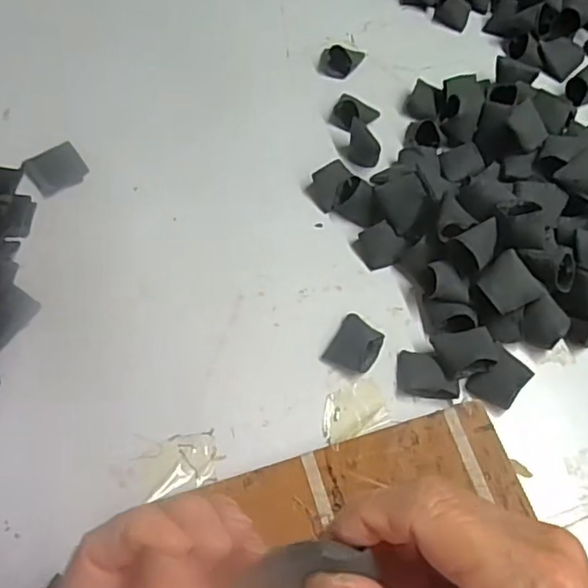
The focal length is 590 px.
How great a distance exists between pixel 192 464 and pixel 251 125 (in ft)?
1.121

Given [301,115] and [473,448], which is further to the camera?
[301,115]

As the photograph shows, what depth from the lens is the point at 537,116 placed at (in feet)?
1.759

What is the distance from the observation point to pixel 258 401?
1.484 feet

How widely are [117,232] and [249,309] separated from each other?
0.143 metres

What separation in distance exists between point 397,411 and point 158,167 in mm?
323

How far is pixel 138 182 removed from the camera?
559mm

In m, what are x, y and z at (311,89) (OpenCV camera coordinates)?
(0.019, -0.215, 0.620)

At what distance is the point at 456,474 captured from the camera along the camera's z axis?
41.1 cm

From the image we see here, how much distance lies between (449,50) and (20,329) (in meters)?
0.514

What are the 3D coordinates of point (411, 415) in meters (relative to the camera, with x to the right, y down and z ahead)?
(0.087, 0.089, 0.436)

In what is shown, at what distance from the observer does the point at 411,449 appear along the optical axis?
16.64 inches

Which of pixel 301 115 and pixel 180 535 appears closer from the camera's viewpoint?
pixel 180 535

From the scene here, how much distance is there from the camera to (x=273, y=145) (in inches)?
23.09

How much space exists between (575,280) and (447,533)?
0.361 meters

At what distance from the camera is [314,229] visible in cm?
52.9

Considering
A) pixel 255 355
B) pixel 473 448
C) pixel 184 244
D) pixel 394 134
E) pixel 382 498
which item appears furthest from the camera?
pixel 394 134

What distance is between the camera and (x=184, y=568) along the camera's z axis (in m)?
0.180

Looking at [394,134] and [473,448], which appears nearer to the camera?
[473,448]

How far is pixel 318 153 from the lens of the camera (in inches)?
22.66

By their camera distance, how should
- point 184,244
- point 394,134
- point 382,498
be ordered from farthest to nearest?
1. point 394,134
2. point 184,244
3. point 382,498

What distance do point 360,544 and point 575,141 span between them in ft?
1.487

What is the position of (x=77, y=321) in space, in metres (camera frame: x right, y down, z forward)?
(-0.177, 0.022, 0.483)
